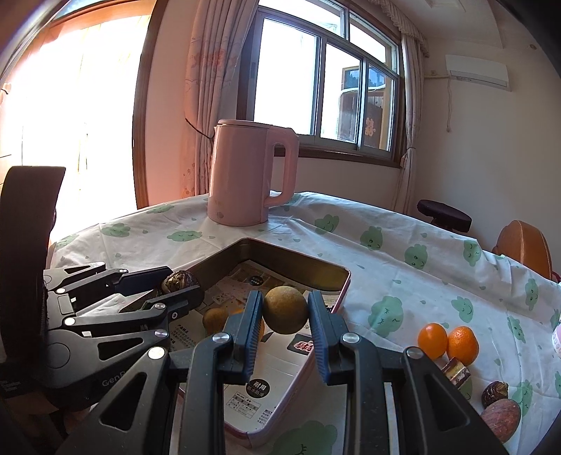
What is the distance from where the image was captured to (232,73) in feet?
2.57

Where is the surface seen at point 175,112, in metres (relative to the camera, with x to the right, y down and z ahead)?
(-0.509, -0.609, 0.794)

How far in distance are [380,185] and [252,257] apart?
1.99 meters

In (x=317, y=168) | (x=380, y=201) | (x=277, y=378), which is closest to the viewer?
(x=277, y=378)

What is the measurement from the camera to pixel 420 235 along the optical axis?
343 mm

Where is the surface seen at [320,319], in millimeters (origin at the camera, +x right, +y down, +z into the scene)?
(17, 35, 92)

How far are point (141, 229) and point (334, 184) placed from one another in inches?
56.97

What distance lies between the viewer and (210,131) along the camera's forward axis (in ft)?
2.82

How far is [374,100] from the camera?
1.62 m

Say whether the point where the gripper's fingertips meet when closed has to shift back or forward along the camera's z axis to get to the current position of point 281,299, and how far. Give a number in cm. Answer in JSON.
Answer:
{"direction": "back", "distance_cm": 1.8}

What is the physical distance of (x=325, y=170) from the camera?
1.47 metres

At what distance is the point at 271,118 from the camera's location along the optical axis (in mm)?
1196

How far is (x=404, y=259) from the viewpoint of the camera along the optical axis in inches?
13.44

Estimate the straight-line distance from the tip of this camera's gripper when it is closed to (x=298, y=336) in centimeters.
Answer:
8.8

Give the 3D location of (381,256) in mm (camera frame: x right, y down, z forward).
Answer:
(173, 26, 350)

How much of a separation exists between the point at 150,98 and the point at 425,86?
2.67 metres

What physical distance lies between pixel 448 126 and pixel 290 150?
2.42 metres

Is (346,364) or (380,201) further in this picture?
(380,201)

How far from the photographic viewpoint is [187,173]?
2.998 feet

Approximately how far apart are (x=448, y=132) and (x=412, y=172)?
71.1 cm

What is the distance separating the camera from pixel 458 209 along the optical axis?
175.3 centimetres

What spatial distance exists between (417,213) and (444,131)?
3.413 ft

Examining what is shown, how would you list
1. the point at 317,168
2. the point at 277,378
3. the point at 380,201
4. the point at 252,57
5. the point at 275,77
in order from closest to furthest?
the point at 277,378 → the point at 252,57 → the point at 275,77 → the point at 317,168 → the point at 380,201

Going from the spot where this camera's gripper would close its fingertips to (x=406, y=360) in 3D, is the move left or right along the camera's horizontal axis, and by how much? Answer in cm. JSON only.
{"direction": "right", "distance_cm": 4.3}

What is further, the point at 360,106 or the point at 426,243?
the point at 360,106

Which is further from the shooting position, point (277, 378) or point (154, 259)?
point (154, 259)

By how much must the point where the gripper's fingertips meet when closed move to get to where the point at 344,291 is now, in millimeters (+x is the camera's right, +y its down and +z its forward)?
(59, 13, 72)
